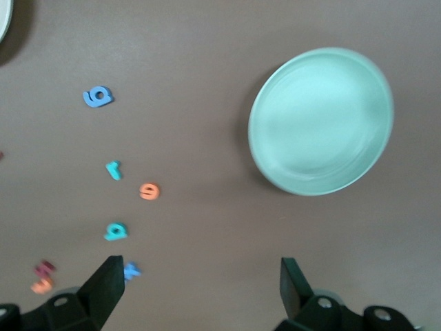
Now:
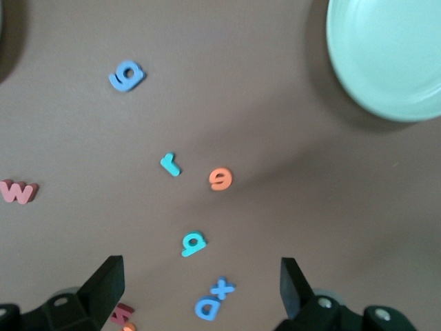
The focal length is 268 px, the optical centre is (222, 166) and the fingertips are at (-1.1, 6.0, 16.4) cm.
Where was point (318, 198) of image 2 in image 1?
[221, 224]
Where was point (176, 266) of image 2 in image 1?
[97, 245]
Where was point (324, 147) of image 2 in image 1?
[234, 190]
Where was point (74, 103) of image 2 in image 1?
[50, 103]
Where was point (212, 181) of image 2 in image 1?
[143, 191]
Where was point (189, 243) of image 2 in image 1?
[113, 231]
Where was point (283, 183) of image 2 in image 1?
[197, 207]
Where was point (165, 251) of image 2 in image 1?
[92, 231]
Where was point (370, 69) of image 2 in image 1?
[277, 145]
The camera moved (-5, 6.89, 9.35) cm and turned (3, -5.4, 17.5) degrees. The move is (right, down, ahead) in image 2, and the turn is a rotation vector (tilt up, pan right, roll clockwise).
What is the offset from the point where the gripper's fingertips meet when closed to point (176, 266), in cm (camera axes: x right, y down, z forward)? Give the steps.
In image 1: (97, 245)
Lens distortion: small
With the camera's turn undone = (97, 245) rotated by (-3, 5.4, -17.5) degrees = (155, 287)
Parallax in x = 155 − 176 = -21 px
Pixels from centre = 155 − 222 = -67 px
Depth = (focal length × move right − pixels from centre × move ahead) / parallax = (268 × (-5) − (-67) × 9.35) / (-21) = (-1340 − (-626.45)) / (-21) = -713.55 / (-21) = 34.0 cm
Right of the camera = (x − centre x) × depth / focal length = (176 − 222) × 34.0 / 268 = -5.8 cm
Down from the camera = (y − centre y) × depth / focal length = (266 − 166) × 34.0 / 268 = 12.7 cm
From the fingertips = (right, down, depth) − fingertips = (-5.8, 12.7, 34.0) − (-1.1, 6.0, 16.4) = (-4.7, 6.7, 17.6) cm
Is that point where the fingertips would close? no
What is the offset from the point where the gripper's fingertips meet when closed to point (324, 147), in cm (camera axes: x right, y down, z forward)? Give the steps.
In image 1: (234, 190)
Lens distortion: small
With the camera's turn undone = (234, 190) rotated by (-3, 5.4, -17.5) degrees = (268, 196)
Parallax in x = 268 − 324 = -56 px
Pixels from centre = 268 − 222 = 46 px
Depth = (focal length × move right − pixels from centre × move ahead) / parallax = (268 × (-5) − 46 × 9.35) / (-56) = (-1340 − 430.1) / (-56) = -1770.1 / (-56) = 31.6 cm
Right of the camera ≈ 12.2 cm
Down from the camera ≈ -2.2 cm
From the fingertips = (right, down, depth) − fingertips = (12.2, -2.2, 31.6) − (-1.1, 6.0, 16.4) = (13.3, -8.2, 15.2) cm
Is that point where the fingertips would close? no
